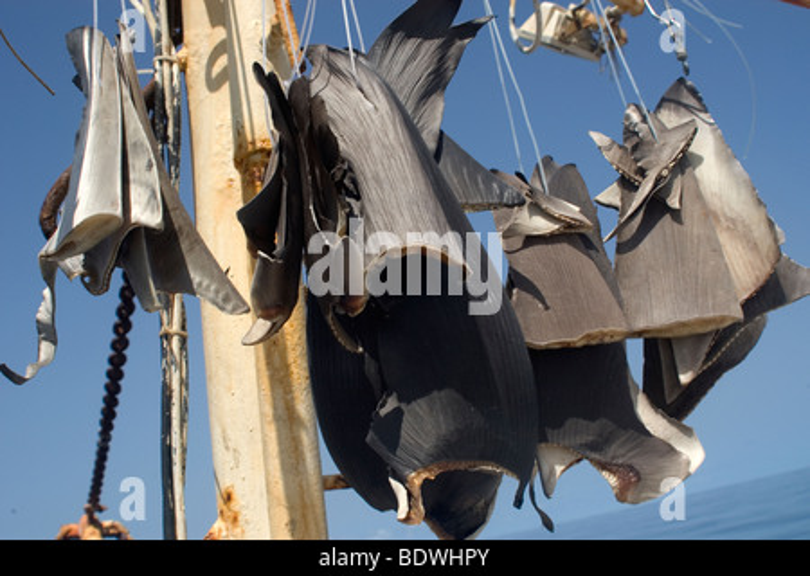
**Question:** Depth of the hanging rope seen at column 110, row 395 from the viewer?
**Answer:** The image puts the hanging rope seen at column 110, row 395 at a depth of 2.87 meters.

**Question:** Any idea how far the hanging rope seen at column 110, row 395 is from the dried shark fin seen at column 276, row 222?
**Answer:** In the real scene, the hanging rope seen at column 110, row 395 and the dried shark fin seen at column 276, row 222 are separated by 0.61 meters, point to point.

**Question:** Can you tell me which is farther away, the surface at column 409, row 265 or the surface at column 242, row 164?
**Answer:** Comparing the surface at column 409, row 265 with the surface at column 242, row 164, the object at greater depth is the surface at column 242, row 164.

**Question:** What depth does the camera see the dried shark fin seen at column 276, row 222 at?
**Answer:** The dried shark fin seen at column 276, row 222 has a depth from the camera of 2.41 meters.

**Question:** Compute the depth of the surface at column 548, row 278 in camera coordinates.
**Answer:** The depth of the surface at column 548, row 278 is 2.69 meters.

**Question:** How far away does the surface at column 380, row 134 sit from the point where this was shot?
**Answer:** The image puts the surface at column 380, row 134 at a depth of 2.39 meters.

